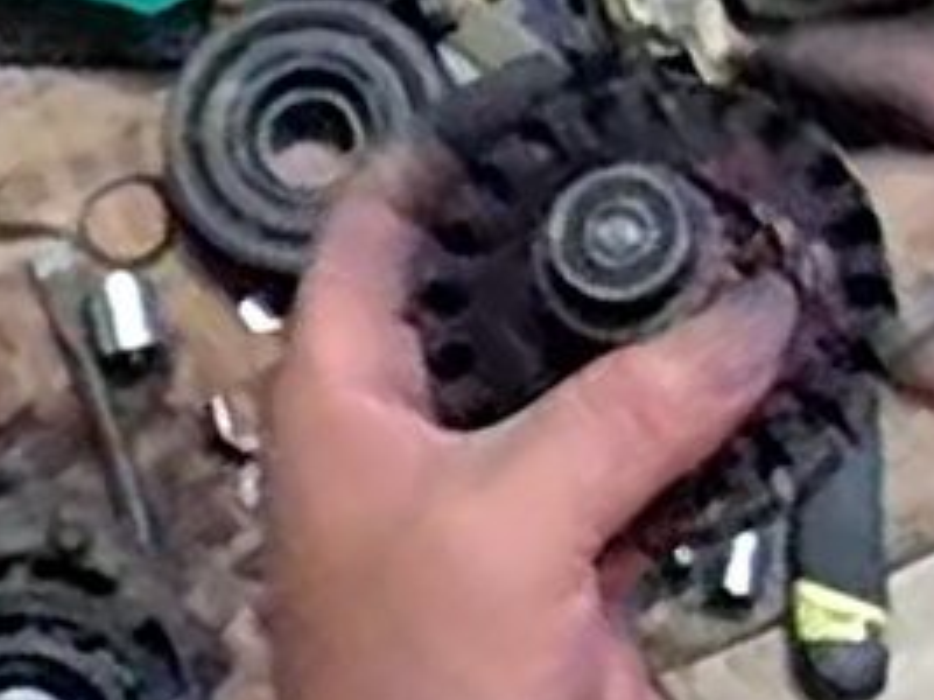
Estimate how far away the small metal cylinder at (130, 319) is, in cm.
95.5
